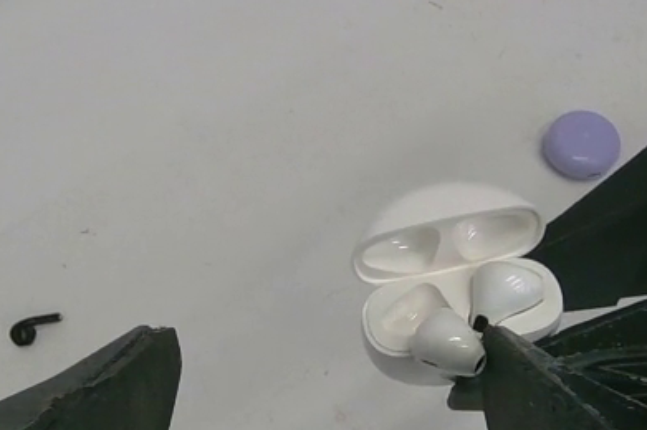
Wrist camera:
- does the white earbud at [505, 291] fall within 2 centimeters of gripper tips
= no
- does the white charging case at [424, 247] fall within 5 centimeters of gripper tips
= yes
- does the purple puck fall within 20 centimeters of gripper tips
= no
